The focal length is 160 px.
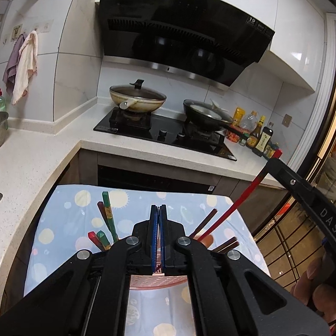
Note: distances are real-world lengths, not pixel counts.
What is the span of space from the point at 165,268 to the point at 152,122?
3.020 feet

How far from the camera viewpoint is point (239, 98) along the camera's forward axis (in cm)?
108.6

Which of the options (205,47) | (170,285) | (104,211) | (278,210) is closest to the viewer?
(104,211)

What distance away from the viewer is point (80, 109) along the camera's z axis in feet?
2.498

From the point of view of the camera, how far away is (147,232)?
0.293 feet

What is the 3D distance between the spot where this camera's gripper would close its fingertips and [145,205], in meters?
0.352

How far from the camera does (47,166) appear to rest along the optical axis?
400mm

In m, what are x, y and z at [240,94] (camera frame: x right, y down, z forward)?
(0.580, -0.574, 1.069)

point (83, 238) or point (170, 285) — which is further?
point (83, 238)

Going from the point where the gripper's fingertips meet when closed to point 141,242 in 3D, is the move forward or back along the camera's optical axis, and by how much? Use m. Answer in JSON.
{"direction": "back", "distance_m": 0.052}

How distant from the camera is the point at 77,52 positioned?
0.506 metres

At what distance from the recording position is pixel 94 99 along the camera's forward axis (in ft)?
3.132

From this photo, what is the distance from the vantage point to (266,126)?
963 mm

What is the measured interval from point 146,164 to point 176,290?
0.511m

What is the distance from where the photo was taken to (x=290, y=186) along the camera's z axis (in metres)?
0.113

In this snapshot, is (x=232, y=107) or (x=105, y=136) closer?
(x=105, y=136)

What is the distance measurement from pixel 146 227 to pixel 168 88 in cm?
111.3

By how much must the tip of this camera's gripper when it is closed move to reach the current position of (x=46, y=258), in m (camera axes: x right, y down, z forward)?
(-0.268, 0.177, 0.112)

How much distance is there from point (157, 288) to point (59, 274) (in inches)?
12.90

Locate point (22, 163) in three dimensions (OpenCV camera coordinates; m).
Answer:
(-0.484, -0.013, 0.363)

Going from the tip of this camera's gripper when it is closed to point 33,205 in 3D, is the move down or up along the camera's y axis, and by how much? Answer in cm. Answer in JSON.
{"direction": "down", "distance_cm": 6.5}

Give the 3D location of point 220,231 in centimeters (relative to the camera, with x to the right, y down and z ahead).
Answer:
(17.6, 21.2, 48.2)

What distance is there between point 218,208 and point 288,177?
0.479 m

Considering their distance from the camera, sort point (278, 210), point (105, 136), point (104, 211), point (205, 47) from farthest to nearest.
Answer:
point (278, 210) → point (205, 47) → point (105, 136) → point (104, 211)

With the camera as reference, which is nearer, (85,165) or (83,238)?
(83,238)

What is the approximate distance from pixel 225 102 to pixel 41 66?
47.16 inches

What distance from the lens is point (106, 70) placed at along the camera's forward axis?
2.981 ft
